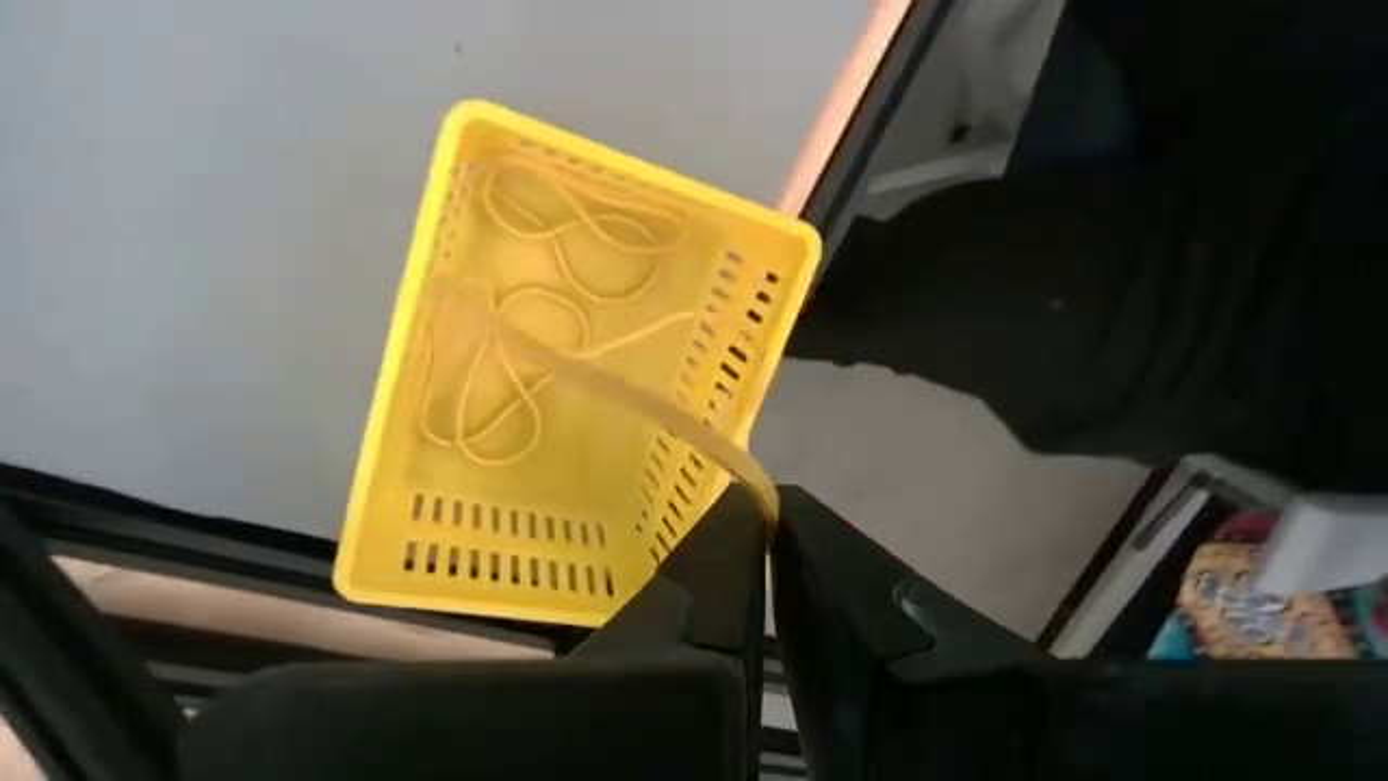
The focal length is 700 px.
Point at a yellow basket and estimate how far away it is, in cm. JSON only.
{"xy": [532, 495], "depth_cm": 27.4}
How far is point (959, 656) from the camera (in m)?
0.058
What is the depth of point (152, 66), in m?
0.195
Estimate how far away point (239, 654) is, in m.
0.256
